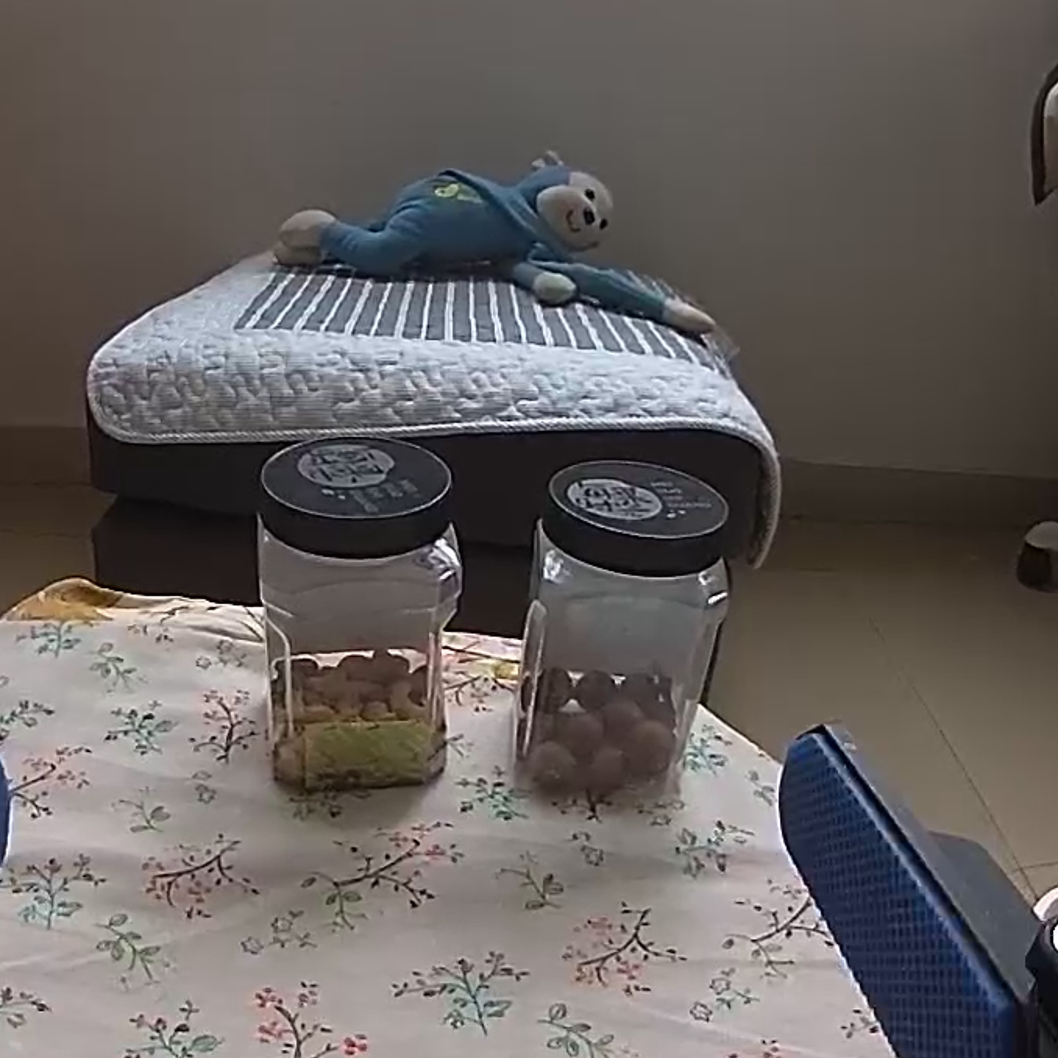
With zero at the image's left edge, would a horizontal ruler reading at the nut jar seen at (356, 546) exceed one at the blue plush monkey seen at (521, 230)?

no

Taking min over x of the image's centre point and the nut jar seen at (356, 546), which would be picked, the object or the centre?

the object

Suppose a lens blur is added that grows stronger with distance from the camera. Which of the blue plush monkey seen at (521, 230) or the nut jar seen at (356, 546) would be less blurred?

the nut jar

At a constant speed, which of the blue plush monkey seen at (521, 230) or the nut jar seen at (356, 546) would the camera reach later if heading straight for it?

the blue plush monkey

